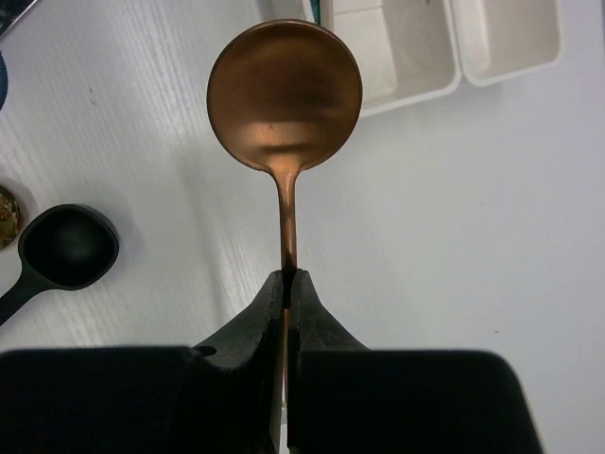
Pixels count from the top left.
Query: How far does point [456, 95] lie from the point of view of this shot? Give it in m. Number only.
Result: 0.309
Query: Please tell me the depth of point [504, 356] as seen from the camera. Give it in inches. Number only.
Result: 14.5
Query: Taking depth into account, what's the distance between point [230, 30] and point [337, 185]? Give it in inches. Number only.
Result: 5.0
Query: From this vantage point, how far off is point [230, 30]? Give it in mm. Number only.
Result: 241
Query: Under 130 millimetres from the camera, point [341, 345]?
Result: yes
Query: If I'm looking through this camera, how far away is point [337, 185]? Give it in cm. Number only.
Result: 28.1
